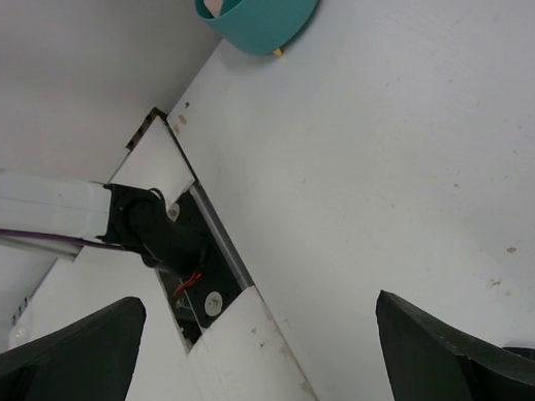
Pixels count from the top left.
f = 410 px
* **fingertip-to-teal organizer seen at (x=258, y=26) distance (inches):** 17
